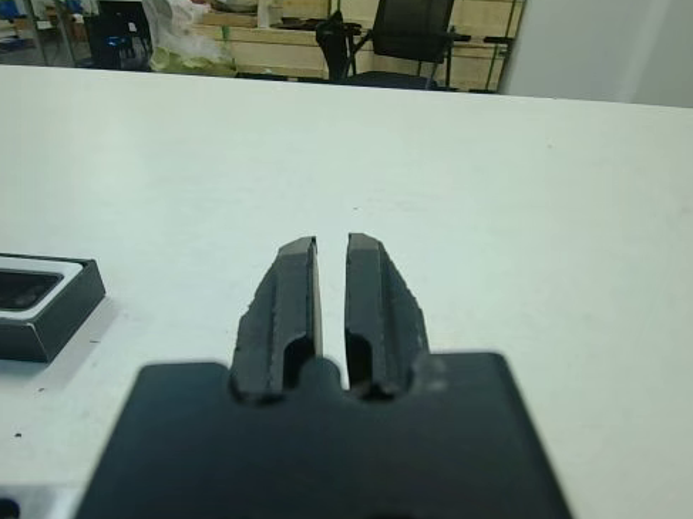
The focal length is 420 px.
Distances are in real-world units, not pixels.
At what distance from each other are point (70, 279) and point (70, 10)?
406.9cm

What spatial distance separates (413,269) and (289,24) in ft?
7.947

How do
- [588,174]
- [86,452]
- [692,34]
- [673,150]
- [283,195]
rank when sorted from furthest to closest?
[692,34] > [673,150] > [588,174] > [283,195] > [86,452]

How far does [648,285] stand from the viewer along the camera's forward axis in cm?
27.1

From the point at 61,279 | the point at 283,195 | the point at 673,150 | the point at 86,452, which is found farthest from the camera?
the point at 673,150

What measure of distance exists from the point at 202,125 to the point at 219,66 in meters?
2.089

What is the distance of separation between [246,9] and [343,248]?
8.668ft

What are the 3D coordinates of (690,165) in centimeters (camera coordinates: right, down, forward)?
(35.3, -9.6, 44.2)

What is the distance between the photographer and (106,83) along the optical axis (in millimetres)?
607

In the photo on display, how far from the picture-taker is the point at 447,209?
342 millimetres

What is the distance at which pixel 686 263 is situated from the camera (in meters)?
0.294

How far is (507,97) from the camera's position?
634 mm

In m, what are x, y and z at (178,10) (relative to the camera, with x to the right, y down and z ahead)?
(-0.866, -1.285, 2.157)

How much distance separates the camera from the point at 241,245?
0.286m

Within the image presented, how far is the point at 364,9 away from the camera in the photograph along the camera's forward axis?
2496mm

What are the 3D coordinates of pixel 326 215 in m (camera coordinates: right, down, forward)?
(-0.015, -0.034, 0.324)

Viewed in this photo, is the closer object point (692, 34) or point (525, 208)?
point (525, 208)

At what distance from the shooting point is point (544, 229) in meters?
0.322

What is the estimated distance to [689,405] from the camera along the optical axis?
19.7 cm

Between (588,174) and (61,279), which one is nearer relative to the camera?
(61,279)

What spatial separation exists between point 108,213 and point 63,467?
0.203 metres

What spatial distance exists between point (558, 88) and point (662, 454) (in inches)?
95.70
